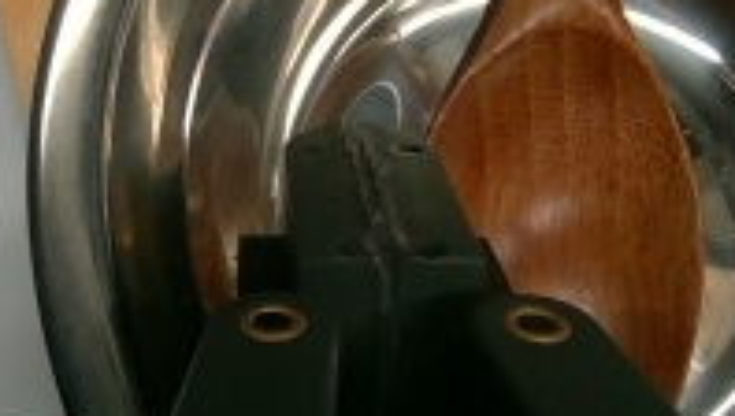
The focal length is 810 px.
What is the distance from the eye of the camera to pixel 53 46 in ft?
0.26

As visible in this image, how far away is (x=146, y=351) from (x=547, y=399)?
0.03 meters

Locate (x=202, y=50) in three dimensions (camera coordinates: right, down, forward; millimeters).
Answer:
(-18, -17, 83)

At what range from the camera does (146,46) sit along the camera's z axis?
8.6 centimetres

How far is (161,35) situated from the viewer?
0.289ft

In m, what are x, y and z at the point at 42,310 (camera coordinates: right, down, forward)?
(-0.031, 0.010, 0.074)

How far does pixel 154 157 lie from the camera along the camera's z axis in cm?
8.9

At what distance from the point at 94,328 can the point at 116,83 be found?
26 millimetres

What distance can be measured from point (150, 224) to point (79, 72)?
1.8 cm

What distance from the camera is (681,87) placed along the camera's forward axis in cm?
11.7

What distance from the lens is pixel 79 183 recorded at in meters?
0.08

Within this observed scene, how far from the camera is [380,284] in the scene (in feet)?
0.25

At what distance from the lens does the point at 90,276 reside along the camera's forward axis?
7.5cm

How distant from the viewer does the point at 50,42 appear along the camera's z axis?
78 millimetres

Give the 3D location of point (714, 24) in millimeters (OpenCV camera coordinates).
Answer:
(46, -25, 110)
